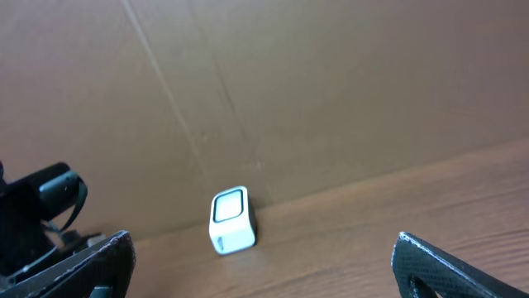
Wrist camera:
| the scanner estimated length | 0.140 m |
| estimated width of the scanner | 0.093 m |
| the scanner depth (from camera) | 0.549 m |
